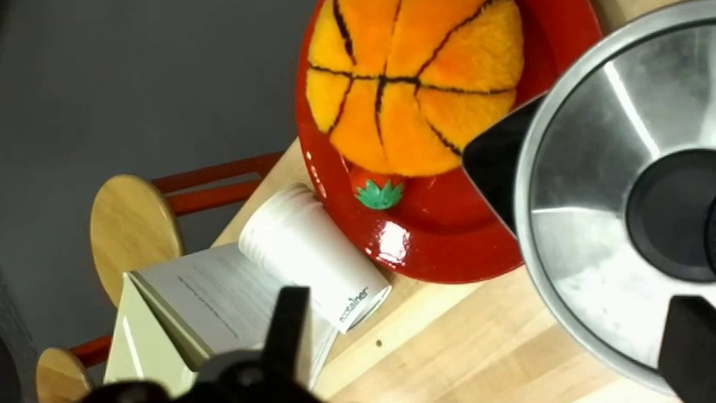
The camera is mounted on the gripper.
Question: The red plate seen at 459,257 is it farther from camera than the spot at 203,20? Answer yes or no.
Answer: No

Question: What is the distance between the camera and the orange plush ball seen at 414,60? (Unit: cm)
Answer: Around 38 cm.

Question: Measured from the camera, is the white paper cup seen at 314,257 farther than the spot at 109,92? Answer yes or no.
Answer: No

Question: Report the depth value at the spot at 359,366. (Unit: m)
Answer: Approximately 0.58 m.

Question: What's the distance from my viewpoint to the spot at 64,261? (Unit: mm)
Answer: It's 3136 mm away.

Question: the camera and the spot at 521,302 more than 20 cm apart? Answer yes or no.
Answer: Yes

